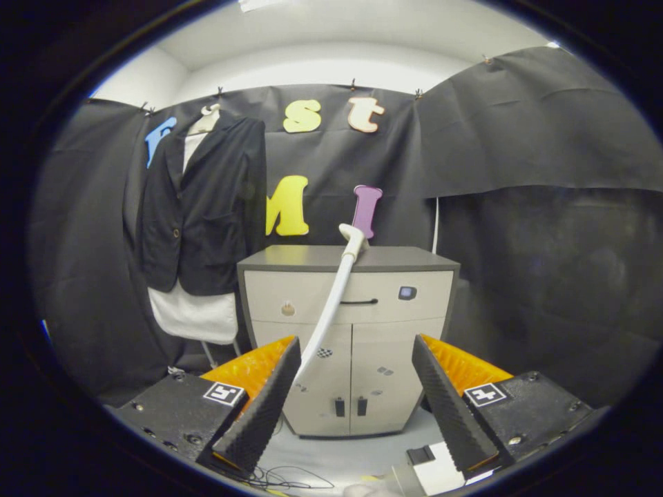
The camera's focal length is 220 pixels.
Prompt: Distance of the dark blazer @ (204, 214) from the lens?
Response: around 56.9 centimetres

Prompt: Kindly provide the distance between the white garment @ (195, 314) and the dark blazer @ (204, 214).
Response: around 34.7 centimetres

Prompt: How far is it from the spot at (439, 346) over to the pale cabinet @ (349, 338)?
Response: around 45.9 centimetres

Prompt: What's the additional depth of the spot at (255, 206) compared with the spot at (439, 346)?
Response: around 51.5 centimetres

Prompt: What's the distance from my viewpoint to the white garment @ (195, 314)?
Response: around 57.0 centimetres

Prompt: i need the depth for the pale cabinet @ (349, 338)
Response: around 53.0 centimetres

